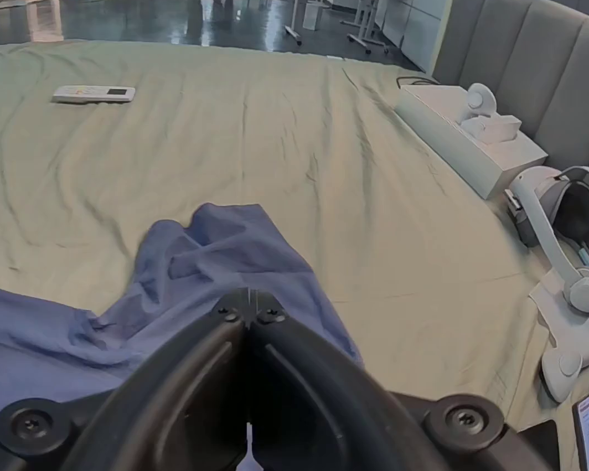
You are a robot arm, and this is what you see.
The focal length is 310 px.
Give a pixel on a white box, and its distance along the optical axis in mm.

(462, 137), 481 mm

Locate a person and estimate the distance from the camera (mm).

I don't see any person in this image.

